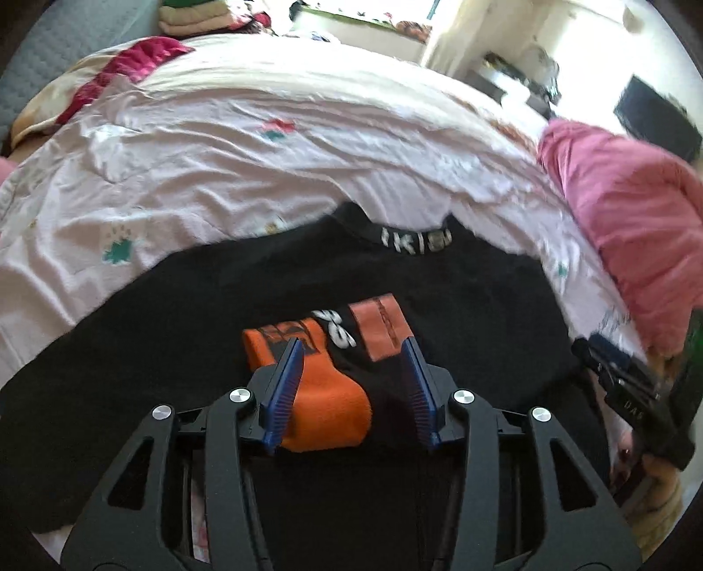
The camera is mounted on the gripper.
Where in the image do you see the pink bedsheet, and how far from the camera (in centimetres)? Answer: (220,145), 28.0 cm
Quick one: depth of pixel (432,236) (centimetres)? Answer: 27.3 cm
